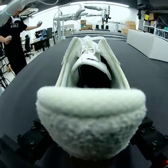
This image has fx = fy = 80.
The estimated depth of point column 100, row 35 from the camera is 100.0 centimeters.
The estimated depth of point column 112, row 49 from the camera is 42.3 centimeters.
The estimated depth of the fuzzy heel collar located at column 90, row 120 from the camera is 4.2 centimeters.
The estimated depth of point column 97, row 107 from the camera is 4.1 centimeters.
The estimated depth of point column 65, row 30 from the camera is 352.9 centimeters.
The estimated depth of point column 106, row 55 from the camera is 10.1 centimeters.
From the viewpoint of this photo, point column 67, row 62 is 9.8 centimeters away.
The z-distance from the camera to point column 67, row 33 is 360.4 centimeters.
